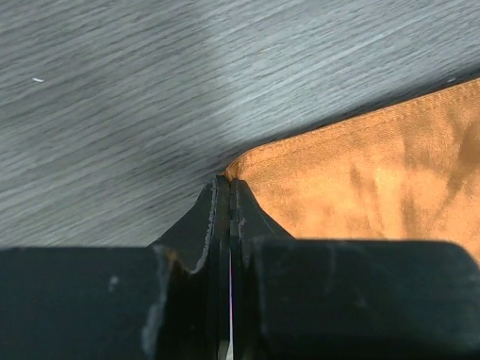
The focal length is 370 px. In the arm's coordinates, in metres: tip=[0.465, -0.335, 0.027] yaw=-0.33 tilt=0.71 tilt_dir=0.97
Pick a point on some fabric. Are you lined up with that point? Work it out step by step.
Fabric: at (438, 166)
Spot straight below the gripper: (225, 181)
Gap right in the picture ~ 0.104 m
Gap up in the picture ~ 0.001 m
Picture right, in the arm's axes = (cos(yaw), sin(yaw)) = (cos(-0.33), sin(-0.33)) = (0.946, -0.324)
Picture up, in the arm's axes = (-sin(yaw), cos(yaw)) = (0.324, 0.946)
Move = gap right * picture right + gap up * picture up = 0.104 * (0.946, -0.324) + 0.001 * (0.324, 0.946) = (0.099, -0.033) m
Target = tip + move = (0.465, -0.335) + (0.099, -0.033) = (0.564, -0.368) m
Distance to move = sqrt(0.099**2 + (-0.033)**2) = 0.104 m
Lined up (within 0.02 m)? 0.104 >= 0.02, so no
